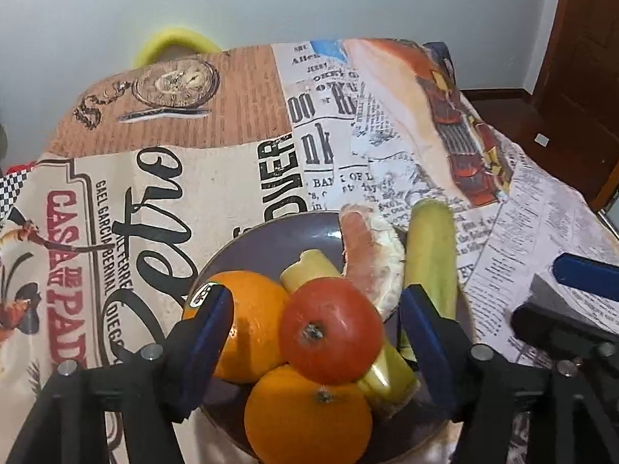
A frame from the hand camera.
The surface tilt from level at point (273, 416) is 13°.
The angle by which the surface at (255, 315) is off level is 17°.
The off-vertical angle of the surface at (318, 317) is 73°.
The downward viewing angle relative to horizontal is 52°.
